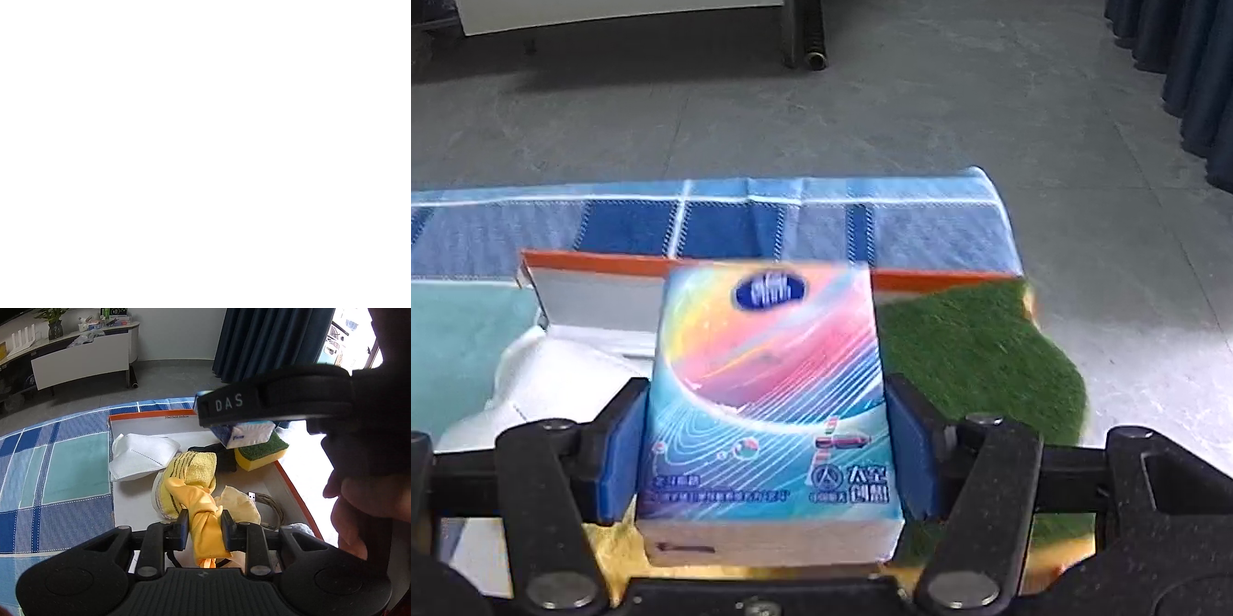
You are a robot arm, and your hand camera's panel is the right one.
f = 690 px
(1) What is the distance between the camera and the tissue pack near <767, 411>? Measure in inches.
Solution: 4.7 inches
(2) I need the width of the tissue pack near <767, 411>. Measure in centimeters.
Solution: 4.3 centimeters
